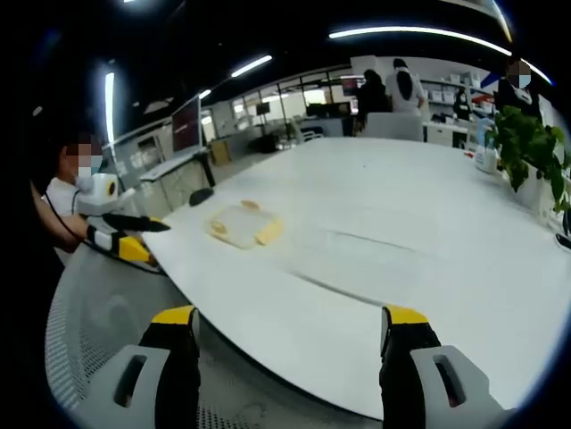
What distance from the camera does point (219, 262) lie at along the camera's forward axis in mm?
306

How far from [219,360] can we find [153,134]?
5949mm

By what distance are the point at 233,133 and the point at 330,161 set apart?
4.934m

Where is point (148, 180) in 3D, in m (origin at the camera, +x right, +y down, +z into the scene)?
(-0.545, -0.158, 0.574)

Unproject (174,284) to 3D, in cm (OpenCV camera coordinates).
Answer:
(-20.4, 11.4, 27.9)

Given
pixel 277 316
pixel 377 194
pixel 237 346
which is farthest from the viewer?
pixel 377 194

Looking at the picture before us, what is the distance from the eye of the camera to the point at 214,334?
0.199 meters

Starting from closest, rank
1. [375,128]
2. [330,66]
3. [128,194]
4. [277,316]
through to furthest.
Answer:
1. [277,316]
2. [375,128]
3. [128,194]
4. [330,66]

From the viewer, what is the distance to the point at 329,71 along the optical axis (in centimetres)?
411.5

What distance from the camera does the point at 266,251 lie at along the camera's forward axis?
0.312 meters

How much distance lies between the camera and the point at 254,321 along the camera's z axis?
202mm

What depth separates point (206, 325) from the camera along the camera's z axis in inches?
8.34

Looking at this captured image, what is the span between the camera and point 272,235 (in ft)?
1.132

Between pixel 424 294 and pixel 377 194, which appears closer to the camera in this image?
pixel 424 294

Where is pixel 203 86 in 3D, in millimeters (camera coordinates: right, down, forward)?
(-2372, -3757, 3898)

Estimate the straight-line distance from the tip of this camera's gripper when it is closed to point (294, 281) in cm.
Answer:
12.2

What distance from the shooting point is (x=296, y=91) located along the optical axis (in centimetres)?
470.4

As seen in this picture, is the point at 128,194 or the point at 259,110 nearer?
the point at 128,194

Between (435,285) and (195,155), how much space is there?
81.2 centimetres

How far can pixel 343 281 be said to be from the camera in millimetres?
229

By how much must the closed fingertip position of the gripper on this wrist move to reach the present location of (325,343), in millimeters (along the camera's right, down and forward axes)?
(26, 72, 36)

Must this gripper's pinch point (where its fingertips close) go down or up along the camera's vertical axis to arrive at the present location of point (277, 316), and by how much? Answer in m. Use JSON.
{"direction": "down", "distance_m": 0.058}

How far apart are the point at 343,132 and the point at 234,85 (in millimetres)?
3656

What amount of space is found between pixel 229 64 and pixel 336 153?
15.475 feet

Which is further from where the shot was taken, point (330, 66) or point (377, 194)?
point (330, 66)

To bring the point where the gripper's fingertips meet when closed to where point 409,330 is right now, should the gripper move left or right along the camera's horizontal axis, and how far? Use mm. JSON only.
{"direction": "right", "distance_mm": 45}

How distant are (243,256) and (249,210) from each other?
15.2cm
